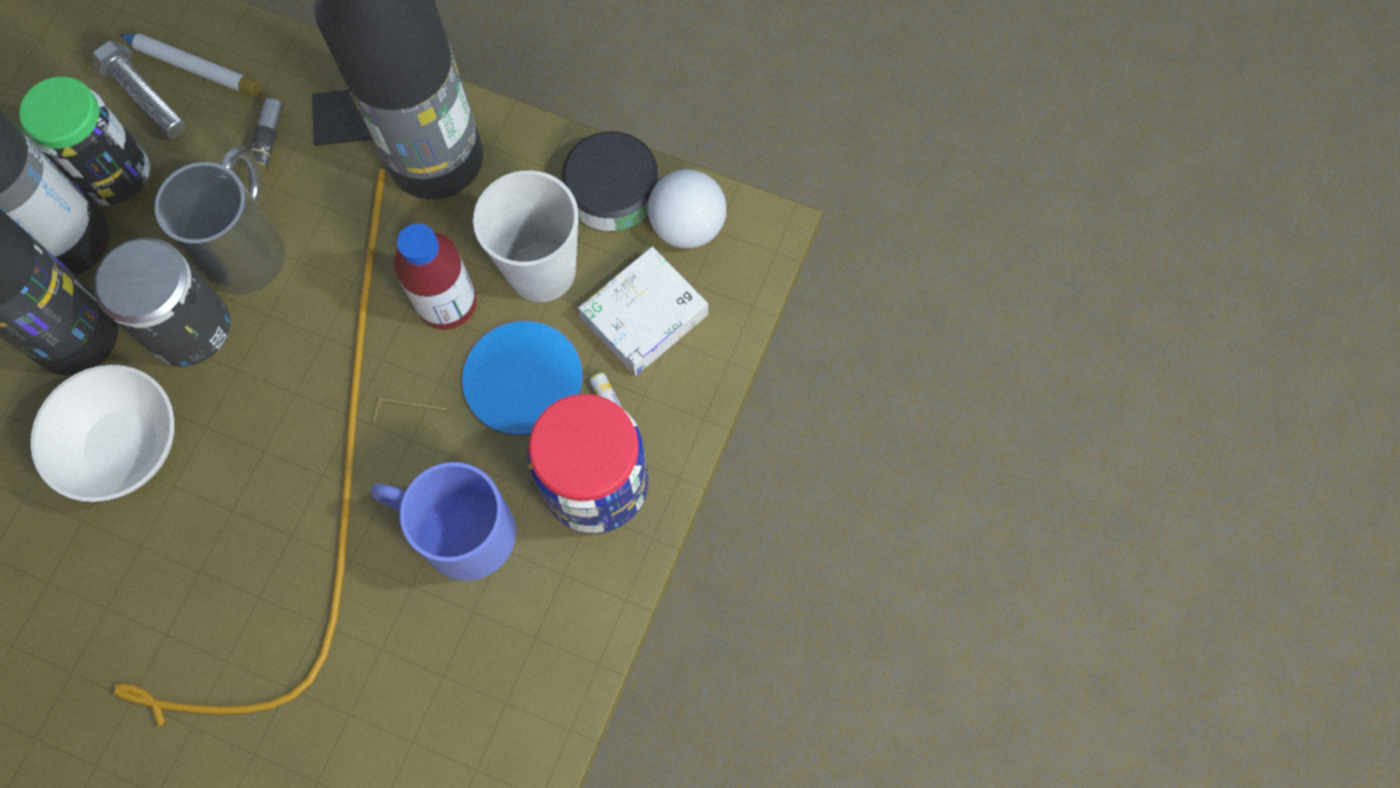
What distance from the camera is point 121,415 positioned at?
3.762 ft

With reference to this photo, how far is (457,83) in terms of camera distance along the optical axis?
1.103 m

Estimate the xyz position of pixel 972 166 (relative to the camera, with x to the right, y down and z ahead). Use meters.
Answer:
(0.391, -0.326, 1.939)

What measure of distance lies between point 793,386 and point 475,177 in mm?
724

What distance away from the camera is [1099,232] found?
1.904m

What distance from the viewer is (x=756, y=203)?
120.8 cm

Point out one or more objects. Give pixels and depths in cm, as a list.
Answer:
- can [162,302]: 106.4 cm
- tile [337,119]: 123.7 cm

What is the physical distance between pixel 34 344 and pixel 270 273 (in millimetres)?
196

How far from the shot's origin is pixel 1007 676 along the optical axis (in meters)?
1.710

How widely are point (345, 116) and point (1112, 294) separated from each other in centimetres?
110.5

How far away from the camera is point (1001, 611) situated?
1736 mm

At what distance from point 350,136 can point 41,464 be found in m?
0.387

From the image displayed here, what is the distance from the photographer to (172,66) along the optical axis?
1.259 m

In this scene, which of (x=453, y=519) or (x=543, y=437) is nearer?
(x=543, y=437)

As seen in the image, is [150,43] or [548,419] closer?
[548,419]

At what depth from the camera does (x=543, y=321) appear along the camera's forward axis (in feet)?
3.852

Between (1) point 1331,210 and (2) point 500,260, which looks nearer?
(2) point 500,260

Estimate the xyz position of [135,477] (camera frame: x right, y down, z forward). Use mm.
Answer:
(-470, 69, 1125)
